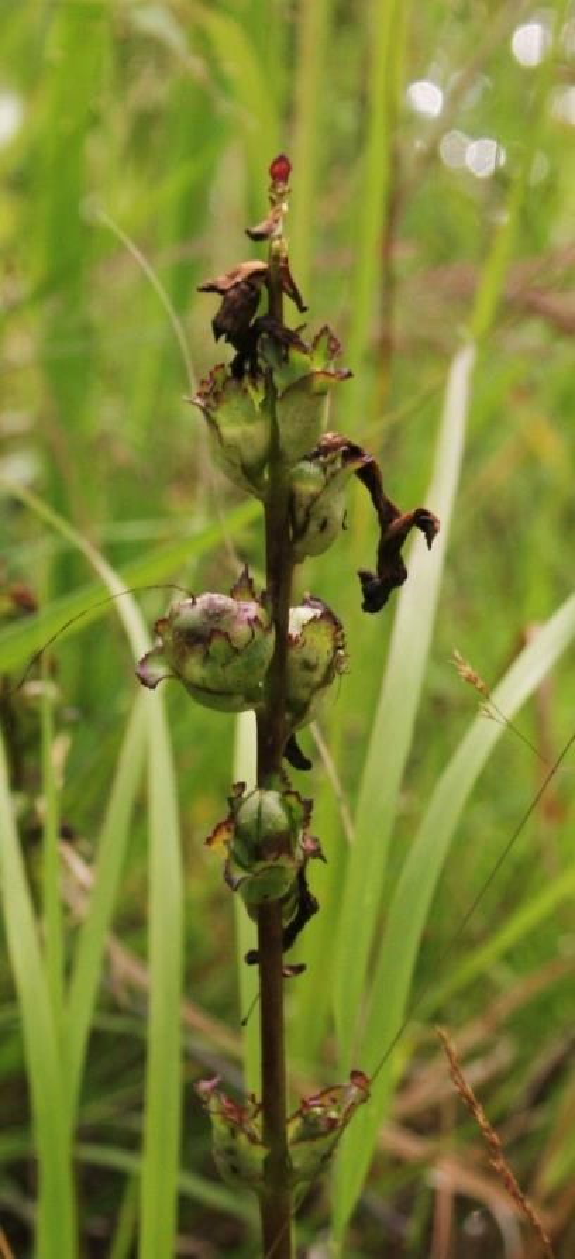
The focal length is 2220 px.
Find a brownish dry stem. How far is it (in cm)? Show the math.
Location: (272, 914)
Endpoints: (272, 265), (272, 1252)
Size in pixels = 1252 - 265 = 987 px
Real size: about 9.7 cm
Depth = focal length * real size / size in pixels = 2220 * 9.7 / 987 = 21.8 cm
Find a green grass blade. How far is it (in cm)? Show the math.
Location: (396, 718)
Endpoints: (345, 1067), (470, 346)
Size in pixels = sqrt((470 - 345)^2 + (1067 - 346)^2) = 732 px
Real size: about 8.8 cm
Depth = focal length * real size / size in pixels = 2220 * 8.8 / 732 = 26.7 cm
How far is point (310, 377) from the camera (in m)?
0.207
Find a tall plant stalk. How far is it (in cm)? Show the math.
Location: (274, 680)
Endpoints: (274, 1255), (282, 155)
Size in pixels = sqrt((282 - 274)^2 + (1255 - 155)^2) = 1100 px
Real size: about 10.5 cm
Depth = focal length * real size / size in pixels = 2220 * 10.5 / 1100 = 21.2 cm
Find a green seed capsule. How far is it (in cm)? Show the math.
Location: (214, 647)
Endpoints: (145, 685), (269, 618)
Size in pixels = sqrt((269 - 145)^2 + (685 - 618)^2) = 141 px
Real size: about 1.3 cm
Depth = focal length * real size / size in pixels = 2220 * 1.3 / 141 = 20.5 cm
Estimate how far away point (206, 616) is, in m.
0.207
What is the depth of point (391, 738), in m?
0.267
